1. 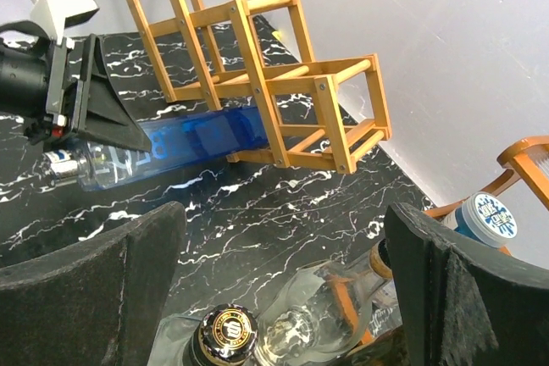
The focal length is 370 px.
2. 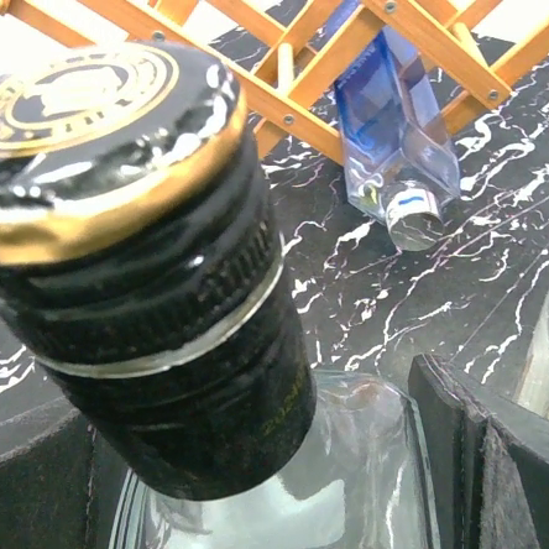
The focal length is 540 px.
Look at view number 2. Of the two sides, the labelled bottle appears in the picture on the right.
